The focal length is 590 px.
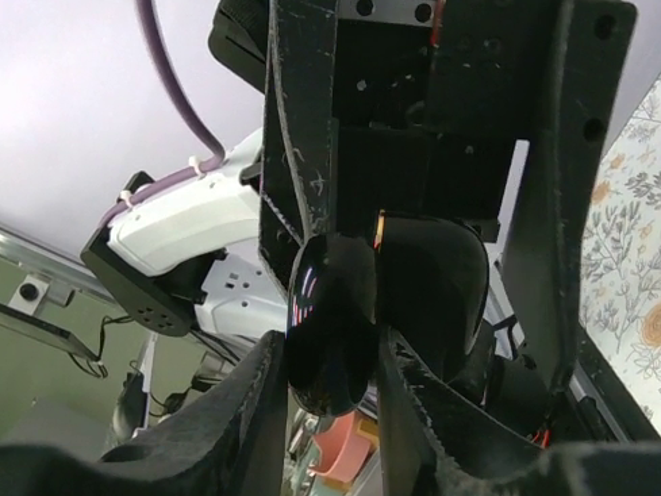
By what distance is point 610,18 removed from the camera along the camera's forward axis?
18.3cm

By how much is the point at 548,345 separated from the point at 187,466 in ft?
0.417

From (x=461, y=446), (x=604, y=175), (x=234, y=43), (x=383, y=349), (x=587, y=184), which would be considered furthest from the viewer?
(x=604, y=175)

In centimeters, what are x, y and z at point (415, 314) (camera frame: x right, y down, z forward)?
(2.1, 1.7, 14.5)

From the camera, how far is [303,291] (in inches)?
5.17

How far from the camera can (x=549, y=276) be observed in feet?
0.553

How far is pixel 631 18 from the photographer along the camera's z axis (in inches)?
7.16

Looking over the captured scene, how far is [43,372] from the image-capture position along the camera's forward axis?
9.142ft

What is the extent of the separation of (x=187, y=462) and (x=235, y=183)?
0.313 meters

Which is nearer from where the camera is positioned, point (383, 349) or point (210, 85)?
point (383, 349)

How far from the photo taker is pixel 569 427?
0.488 meters

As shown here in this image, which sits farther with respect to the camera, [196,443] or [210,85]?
[210,85]

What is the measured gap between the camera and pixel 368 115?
0.211 meters

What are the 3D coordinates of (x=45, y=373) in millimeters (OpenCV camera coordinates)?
(-1372, 606, 2789)

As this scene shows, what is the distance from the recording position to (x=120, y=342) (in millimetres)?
914

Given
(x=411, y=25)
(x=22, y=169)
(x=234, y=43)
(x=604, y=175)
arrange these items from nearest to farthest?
1. (x=411, y=25)
2. (x=234, y=43)
3. (x=604, y=175)
4. (x=22, y=169)

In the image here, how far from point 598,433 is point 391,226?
40.8cm

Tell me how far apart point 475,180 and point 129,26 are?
0.645 m

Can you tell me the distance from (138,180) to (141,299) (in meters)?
0.102

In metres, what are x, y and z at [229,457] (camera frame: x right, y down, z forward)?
(-0.013, 0.026, 0.073)

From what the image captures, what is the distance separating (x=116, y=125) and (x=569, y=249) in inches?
28.35

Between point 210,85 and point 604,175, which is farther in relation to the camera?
point 210,85

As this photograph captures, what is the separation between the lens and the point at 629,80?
0.718 metres
